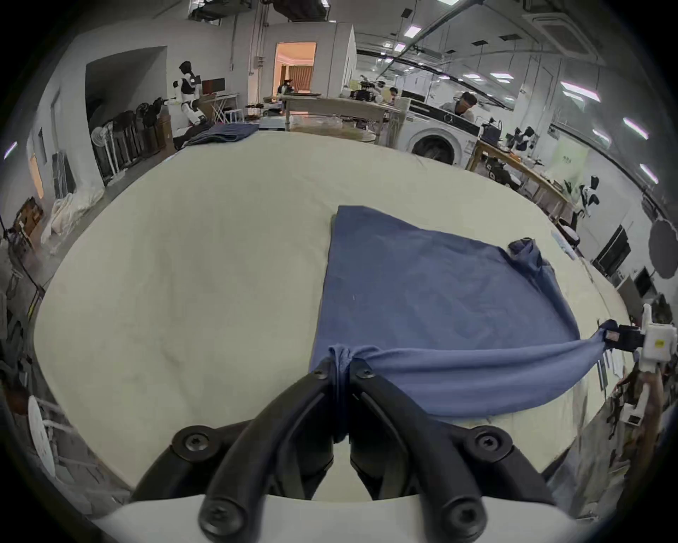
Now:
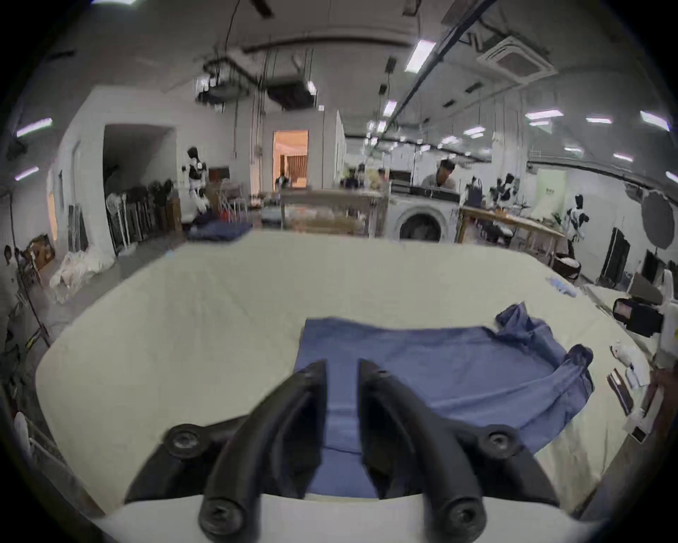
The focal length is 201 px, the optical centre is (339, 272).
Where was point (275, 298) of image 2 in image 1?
[296, 188]
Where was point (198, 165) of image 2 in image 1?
[191, 79]
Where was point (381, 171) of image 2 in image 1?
[394, 90]
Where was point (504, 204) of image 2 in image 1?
[518, 153]
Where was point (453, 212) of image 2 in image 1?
[469, 143]
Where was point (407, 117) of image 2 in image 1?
[429, 44]
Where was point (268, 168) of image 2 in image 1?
[268, 79]
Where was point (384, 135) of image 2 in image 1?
[401, 56]
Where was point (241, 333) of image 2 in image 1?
[263, 221]
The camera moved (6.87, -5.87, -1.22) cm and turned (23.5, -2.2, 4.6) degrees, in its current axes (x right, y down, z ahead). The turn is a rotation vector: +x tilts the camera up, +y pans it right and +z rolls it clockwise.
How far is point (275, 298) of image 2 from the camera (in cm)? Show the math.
Same point in image 1: (296, 188)
Lens distortion: small
Corrected for the turn = (296, 188) rotated by (-23.5, 2.2, -4.6) degrees = (304, 278)
Parallax in x = 304 − 275 = 29 px
Pixels from centre = 304 − 339 = -35 px
Depth = (focal length × move right − pixels from centre × move ahead) ÷ parallax = (201 × 6.87 − (-35) × (-1.22)) ÷ 29 = (1380.87 − 42.7) ÷ 29 = 1338.17 ÷ 29 = 46.1 cm
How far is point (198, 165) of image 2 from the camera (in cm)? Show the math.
Same point in image 1: (191, 79)
Lens distortion: too large to triangulate
Estimated depth ≈ 259.2 cm
